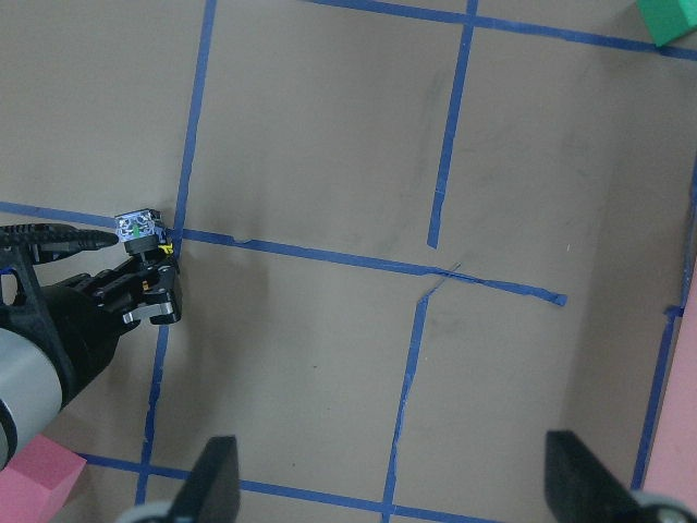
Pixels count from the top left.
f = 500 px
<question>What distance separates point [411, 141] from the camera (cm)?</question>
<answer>48.2 centimetres from the camera.</answer>
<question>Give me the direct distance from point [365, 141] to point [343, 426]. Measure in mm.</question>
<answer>281 millimetres</answer>
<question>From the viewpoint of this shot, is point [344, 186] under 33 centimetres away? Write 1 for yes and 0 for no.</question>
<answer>0</answer>
